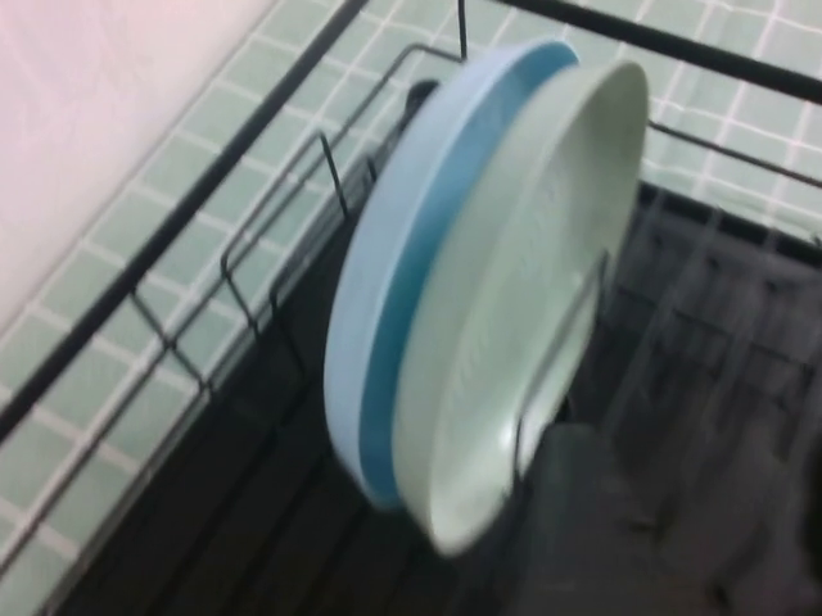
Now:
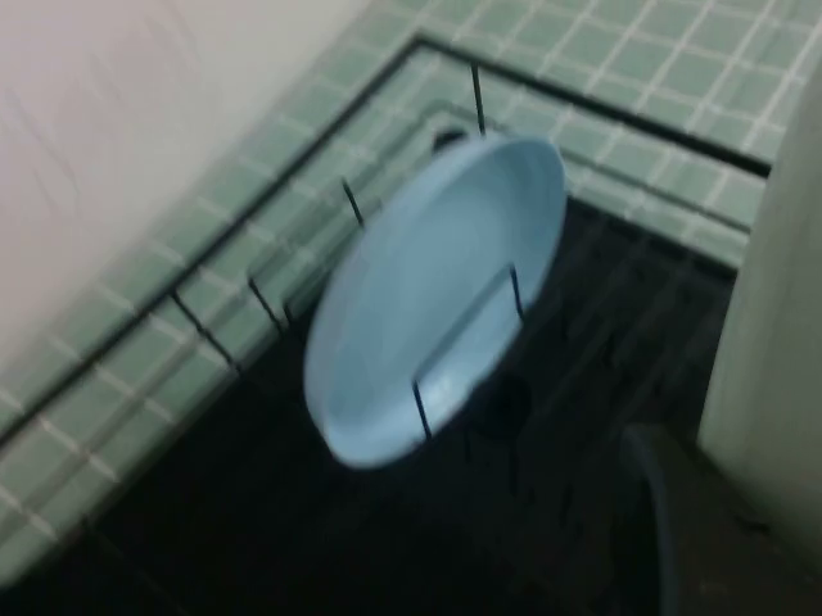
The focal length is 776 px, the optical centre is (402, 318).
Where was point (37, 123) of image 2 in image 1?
out of view
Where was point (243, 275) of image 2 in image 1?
[200, 277]
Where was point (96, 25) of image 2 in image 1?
out of view
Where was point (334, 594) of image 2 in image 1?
out of view
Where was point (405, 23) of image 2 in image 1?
out of view
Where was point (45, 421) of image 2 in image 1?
out of view
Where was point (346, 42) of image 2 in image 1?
out of view
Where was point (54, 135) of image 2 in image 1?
out of view
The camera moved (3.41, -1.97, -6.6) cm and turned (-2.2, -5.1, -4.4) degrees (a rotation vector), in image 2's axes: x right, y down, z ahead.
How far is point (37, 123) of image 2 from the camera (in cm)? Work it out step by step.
Match in image 1: out of view, so can't triangulate
Depth ≈ 45.9 cm
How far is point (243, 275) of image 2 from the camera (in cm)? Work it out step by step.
Match in image 1: (200, 277)
Lens distortion: small
With the camera's turn undone = (200, 277) rotated by (2.2, 5.1, 4.4) degrees = (276, 236)
Parallax in y = 236 − 275 = -39 px
Pixels from centre = 236 − 318 = -82 px
Depth = (focal length × move down − pixels from centre × move ahead) / parallax = (776 × (-1.97) − (-82) × (-6.6)) / (-39) = (-1528.72 − 541.2) / (-39) = -2069.92 / (-39) = 53.1 cm
